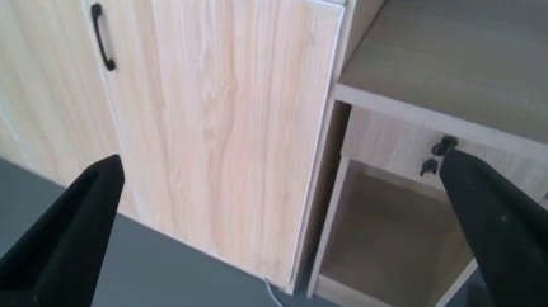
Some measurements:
**Question:** I need the actual distance from pixel [151, 176] to pixel [378, 31], not the on-screen one. (Unit: centimeters)
**Answer:** 52.5 centimetres

**Question:** What distance is pixel [206, 131] from the camera at? (Unit: centimeters)
**Answer:** 72.0 centimetres

**Question:** Tell me the distance between the camera and pixel [151, 184]. (Unit: centimeters)
**Answer:** 89.5 centimetres

**Question:** I want to know how far pixel [214, 306] is from the camera. (Unit: centimeters)
**Answer:** 97.6 centimetres

**Question:** does pixel [173, 195] sit closer to the lens than pixel [378, 31] does
(Y/N)
**Answer:** N

**Question:** What's the depth of pixel [41, 97] in this frame? (Unit: centimeters)
**Answer:** 85.0 centimetres

